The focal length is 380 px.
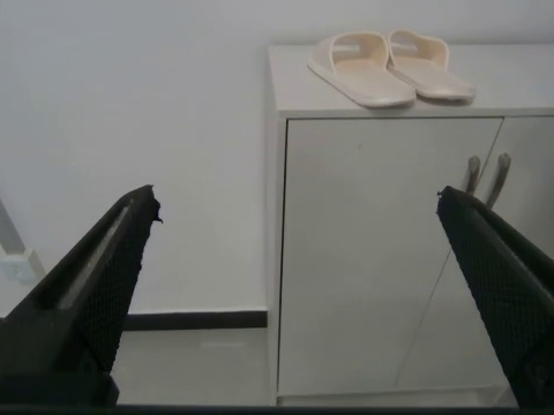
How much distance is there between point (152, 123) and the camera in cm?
66.1

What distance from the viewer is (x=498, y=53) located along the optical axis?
1.958 feet

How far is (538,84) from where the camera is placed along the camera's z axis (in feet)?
1.572

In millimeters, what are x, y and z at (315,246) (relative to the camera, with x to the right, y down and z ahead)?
(50, 51, 497)

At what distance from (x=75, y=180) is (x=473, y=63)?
2.331ft

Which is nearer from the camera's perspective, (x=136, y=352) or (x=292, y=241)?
(x=292, y=241)

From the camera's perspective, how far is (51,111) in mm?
631

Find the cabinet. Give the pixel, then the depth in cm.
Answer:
[364, 231], 49.1 cm

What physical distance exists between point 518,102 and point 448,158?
0.100 m

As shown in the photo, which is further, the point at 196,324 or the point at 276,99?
the point at 196,324

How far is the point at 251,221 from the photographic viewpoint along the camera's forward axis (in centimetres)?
79.5

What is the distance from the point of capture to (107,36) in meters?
0.577

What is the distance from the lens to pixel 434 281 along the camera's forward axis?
57.3cm

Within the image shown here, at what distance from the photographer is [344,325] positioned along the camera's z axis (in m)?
0.623

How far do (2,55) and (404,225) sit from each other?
662 mm

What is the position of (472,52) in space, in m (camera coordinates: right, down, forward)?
(0.311, -0.247, 0.601)

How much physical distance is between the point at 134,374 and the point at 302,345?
490 mm
